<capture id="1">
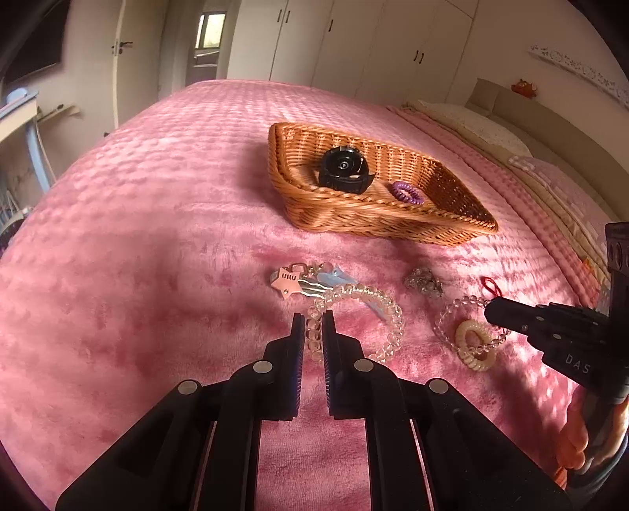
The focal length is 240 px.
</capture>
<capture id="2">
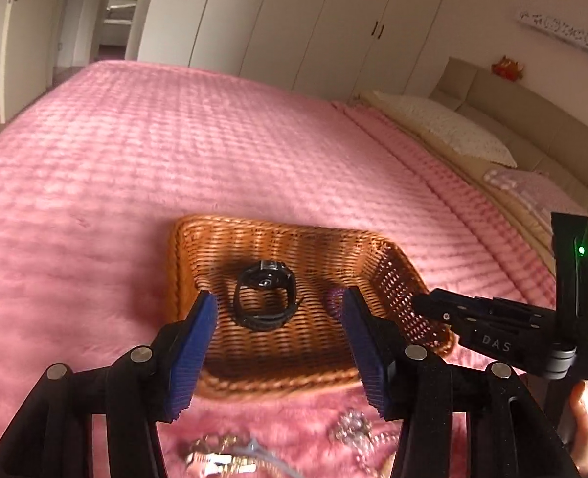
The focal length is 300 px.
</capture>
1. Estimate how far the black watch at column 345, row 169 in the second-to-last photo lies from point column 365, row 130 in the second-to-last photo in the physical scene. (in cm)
Roughly 41 centimetres.
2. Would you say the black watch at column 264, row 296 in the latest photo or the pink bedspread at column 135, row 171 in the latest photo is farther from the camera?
The pink bedspread.
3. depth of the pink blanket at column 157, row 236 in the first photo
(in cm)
Roughly 19 centimetres.
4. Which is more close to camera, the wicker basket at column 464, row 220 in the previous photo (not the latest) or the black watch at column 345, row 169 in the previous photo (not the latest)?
The wicker basket.
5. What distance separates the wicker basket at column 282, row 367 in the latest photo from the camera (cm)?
Roughly 26 centimetres.
